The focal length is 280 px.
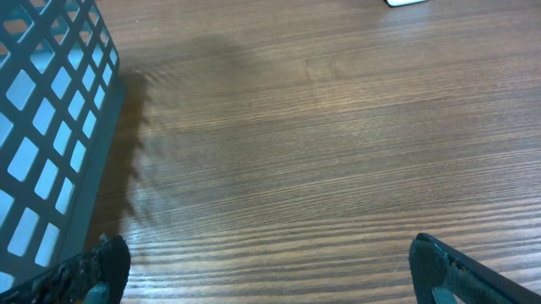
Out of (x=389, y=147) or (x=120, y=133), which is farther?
(x=120, y=133)

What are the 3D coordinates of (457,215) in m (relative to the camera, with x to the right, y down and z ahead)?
(0.152, 0.051, 0.222)

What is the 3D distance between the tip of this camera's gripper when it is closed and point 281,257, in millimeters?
128

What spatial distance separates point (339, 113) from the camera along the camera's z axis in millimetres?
300

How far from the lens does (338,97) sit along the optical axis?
315mm

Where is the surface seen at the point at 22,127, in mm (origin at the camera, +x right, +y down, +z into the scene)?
(-152, -16, 166)

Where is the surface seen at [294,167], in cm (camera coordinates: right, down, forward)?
(2.1, 1.4, 26.3)

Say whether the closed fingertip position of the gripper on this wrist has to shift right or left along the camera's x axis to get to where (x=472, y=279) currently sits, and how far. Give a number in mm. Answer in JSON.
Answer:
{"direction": "right", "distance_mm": 50}

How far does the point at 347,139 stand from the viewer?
27.7 centimetres

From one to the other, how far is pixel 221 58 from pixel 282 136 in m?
0.167

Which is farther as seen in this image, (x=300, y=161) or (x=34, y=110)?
(x=300, y=161)

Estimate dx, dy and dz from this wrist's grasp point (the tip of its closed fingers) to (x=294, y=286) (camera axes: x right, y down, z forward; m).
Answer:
(0.017, 0.065, 0.105)

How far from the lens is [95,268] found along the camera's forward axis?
0.076 metres

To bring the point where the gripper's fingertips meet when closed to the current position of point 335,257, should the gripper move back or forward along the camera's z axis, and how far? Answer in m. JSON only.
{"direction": "forward", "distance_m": 0.115}

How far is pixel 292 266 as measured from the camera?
0.209 metres

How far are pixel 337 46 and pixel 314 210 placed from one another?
0.803 ft

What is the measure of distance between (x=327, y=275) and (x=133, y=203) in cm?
18.3

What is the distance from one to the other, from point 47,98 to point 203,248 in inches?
6.23

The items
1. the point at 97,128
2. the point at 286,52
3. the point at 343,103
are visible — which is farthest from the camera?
the point at 286,52

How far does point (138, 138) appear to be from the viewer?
0.993ft

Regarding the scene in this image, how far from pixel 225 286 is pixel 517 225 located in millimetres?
233

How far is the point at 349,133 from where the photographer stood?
0.927 ft

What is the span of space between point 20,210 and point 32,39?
0.112 meters

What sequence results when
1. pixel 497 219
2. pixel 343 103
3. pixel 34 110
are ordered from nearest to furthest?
pixel 34 110
pixel 497 219
pixel 343 103

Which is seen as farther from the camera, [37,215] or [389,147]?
[389,147]

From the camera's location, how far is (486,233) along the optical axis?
8.33 inches

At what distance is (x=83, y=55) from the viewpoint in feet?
0.795
